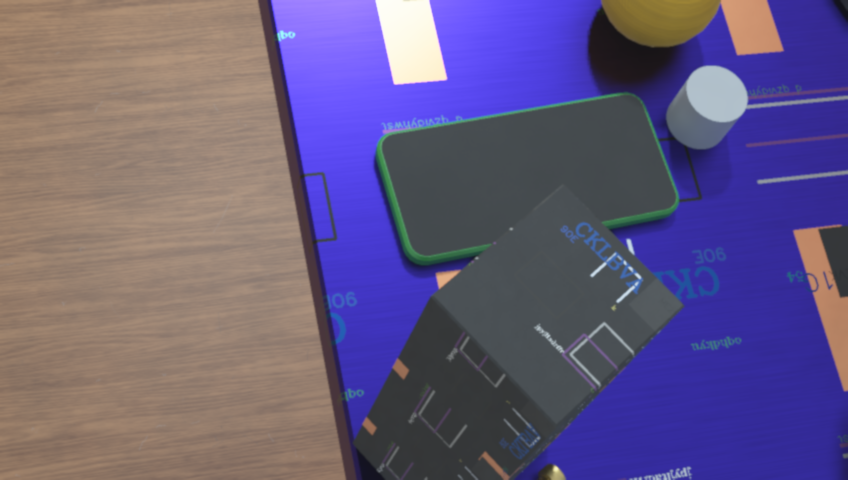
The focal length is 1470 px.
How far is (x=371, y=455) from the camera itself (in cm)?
66.3

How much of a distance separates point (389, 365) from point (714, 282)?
0.175m

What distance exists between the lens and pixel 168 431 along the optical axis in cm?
145.6

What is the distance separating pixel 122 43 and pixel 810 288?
3.427 feet

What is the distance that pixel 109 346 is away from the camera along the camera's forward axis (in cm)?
148.0

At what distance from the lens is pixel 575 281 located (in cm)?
52.0

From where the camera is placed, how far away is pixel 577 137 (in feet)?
2.471

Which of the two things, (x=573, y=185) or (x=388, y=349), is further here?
(x=573, y=185)

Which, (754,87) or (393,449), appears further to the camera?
(754,87)

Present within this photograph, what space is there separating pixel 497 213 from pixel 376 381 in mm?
106

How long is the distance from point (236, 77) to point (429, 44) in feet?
2.922

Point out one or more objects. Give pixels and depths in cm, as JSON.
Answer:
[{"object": "box", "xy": [514, 349], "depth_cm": 50.5}]

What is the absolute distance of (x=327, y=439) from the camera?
148.4cm

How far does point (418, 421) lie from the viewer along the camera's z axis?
0.592 m

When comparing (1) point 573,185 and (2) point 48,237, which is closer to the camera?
(1) point 573,185

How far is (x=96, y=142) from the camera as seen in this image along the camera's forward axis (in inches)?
61.67

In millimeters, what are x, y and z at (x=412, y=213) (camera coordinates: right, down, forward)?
(-6, -13, 718)

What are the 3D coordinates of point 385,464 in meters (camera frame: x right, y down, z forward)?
(-0.017, 0.100, 0.656)
